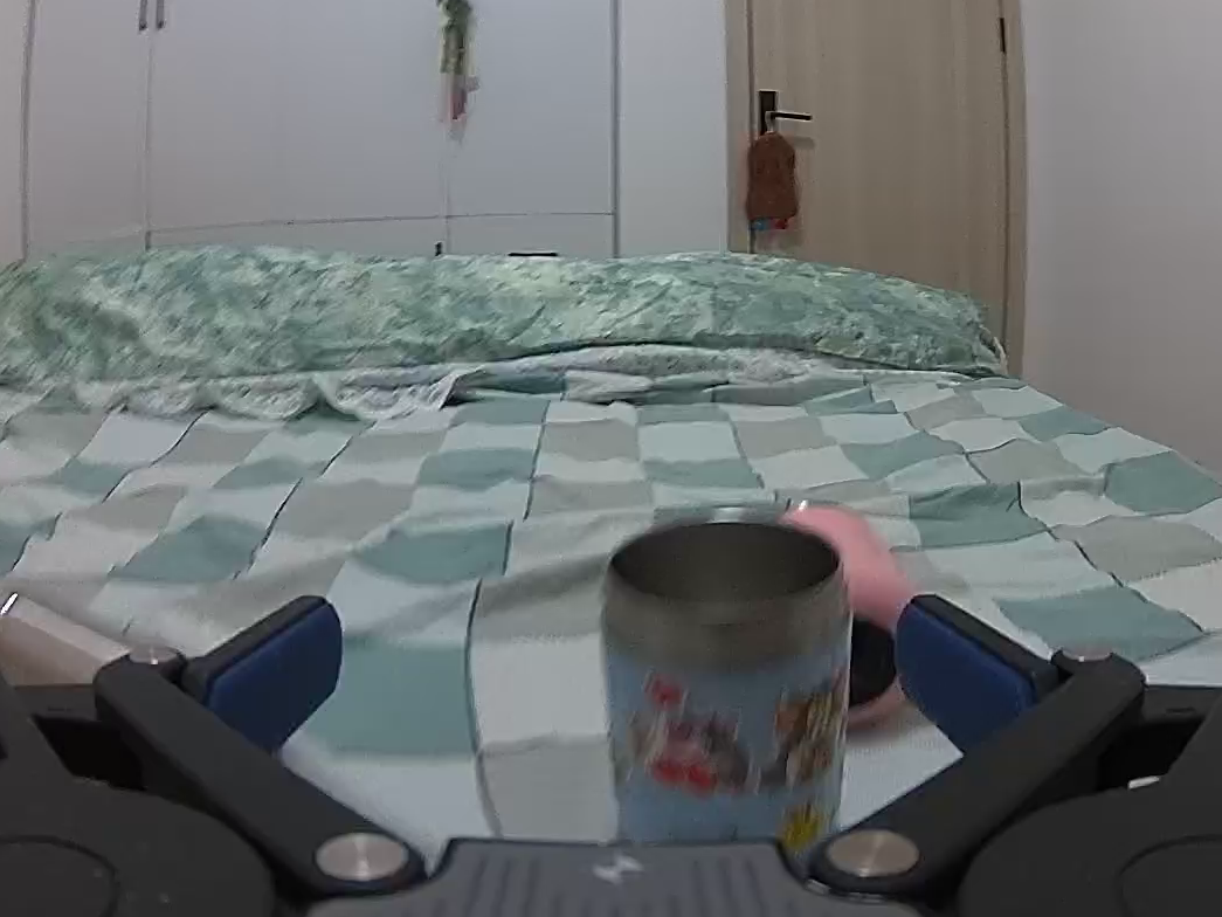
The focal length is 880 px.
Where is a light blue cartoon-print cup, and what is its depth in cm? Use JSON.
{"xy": [726, 690], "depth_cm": 24.7}
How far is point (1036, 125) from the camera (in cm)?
239.8
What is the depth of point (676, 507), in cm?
67.7
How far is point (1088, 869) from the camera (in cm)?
5.4
